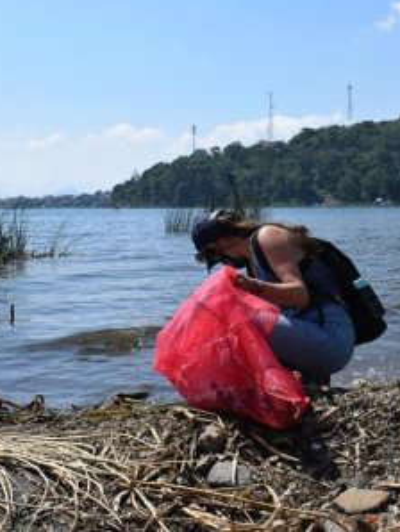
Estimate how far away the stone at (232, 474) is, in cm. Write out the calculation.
Endpoints: (207, 475), (252, 475)
Physical size ≈ 17.8 cm
Size in the image = 252 − 207 = 45 px
Focal length ≈ 800 px
Depth = focal length × physical size / size in the image = 800 × 17.8 / 45 = 316.4 cm
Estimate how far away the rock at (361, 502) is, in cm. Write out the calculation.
Endpoints: (333, 500), (388, 500)
Physical size ≈ 19.5 cm
Size in the image = 388 − 333 = 55 px
Depth = focal length × physical size / size in the image = 800 × 19.5 / 55 = 283.6 cm
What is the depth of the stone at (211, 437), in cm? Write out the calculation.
Endpoints: (214, 422), (214, 452)
Physical size ≈ 12.9 cm
Size in the image = 452 − 422 = 30 px
Depth = focal length × physical size / size in the image = 800 × 12.9 / 30 = 344.0 cm
